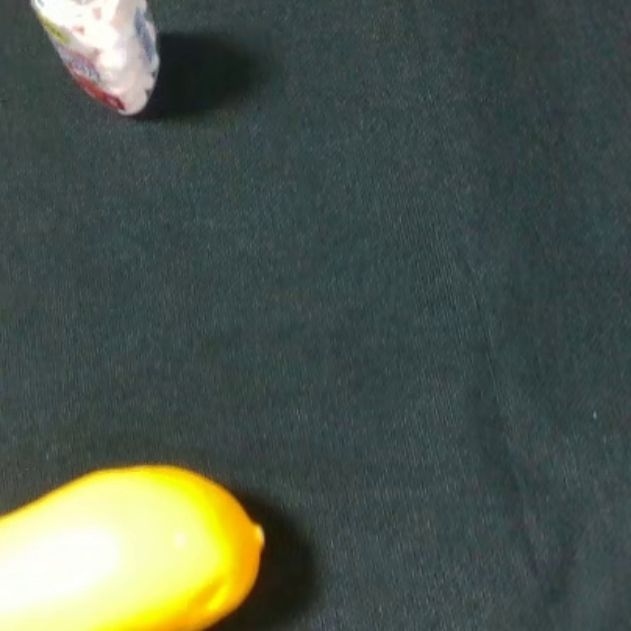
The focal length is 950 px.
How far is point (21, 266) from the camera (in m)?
0.389
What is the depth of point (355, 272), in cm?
37.5
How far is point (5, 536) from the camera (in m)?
0.321
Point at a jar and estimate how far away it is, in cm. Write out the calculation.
Location: (91, 5)
Edges: (54, 44), (149, 13)
Size in pixels = √((149 - 54)² + (44 - 13)²) = 100 px
Real size ≈ 3.9 cm
Depth = focal length × real size / size in pixels = 950 × 3.9 / 100 = 37.0 cm
